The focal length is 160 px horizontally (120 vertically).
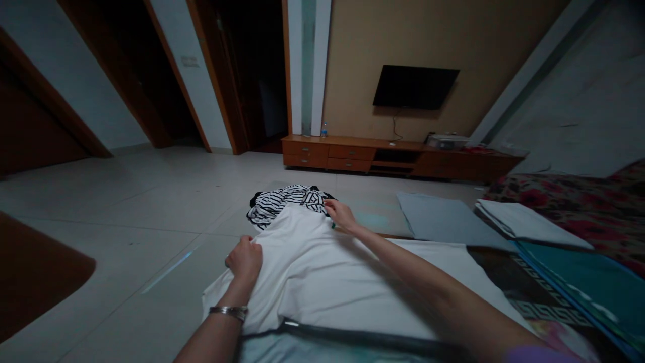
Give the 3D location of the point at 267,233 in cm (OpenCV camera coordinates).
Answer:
(-17.3, 18.8, 47.5)

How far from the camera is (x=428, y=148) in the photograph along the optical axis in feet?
5.94

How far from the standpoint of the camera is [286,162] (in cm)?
198.6

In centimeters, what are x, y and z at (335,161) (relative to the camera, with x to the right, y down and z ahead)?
(11.9, -39.0, 180.2)

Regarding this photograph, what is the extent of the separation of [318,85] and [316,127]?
533 mm

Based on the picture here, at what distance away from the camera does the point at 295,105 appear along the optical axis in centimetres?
179.5

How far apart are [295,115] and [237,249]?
1989 mm

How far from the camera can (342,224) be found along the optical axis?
40.3cm

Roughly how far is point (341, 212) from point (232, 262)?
300mm

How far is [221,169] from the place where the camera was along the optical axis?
1.97 metres

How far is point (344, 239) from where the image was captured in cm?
46.3

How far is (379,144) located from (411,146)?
1.573ft

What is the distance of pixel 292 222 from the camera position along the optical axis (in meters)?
0.51

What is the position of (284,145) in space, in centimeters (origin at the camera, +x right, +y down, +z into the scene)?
(-46.0, -63.0, 178.7)

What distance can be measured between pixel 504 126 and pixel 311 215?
8.345 feet

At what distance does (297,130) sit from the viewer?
199.6cm

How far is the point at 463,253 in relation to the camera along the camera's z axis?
17.89 inches

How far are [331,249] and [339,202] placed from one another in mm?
170
